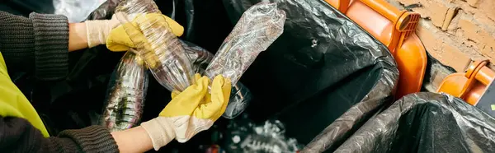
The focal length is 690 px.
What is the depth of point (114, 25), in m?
1.523
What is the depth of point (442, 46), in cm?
151.8
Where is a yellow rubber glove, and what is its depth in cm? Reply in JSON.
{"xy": [190, 111], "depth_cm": 141.8}
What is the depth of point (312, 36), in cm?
160.4
